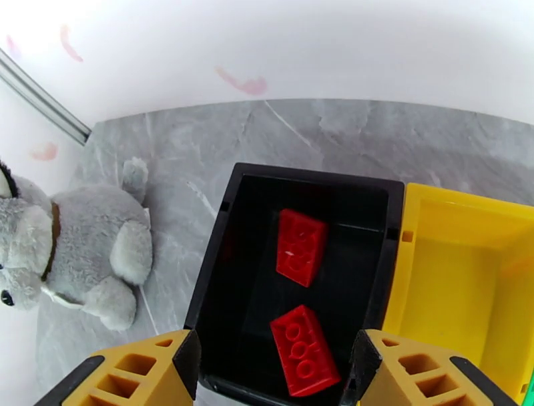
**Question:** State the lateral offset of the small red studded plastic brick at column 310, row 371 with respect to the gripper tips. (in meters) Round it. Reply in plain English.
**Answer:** Should be 0.02 metres to the right.

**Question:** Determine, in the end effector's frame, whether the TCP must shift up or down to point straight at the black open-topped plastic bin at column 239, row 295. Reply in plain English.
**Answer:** For pointing at the black open-topped plastic bin at column 239, row 295, the required vertical shift in the gripper's frame is down.

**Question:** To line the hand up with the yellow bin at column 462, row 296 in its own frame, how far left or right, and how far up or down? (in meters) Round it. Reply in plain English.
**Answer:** Aligning the claw with the yellow bin at column 462, row 296 in the tool frame takes 0.15 metres to the right and 0.07 metres down.

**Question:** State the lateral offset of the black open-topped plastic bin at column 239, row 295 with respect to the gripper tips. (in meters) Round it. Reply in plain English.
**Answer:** Should be 0.03 metres to the left.

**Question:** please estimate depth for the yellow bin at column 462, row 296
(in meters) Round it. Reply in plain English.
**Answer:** The camera is 0.18 metres from the yellow bin at column 462, row 296.

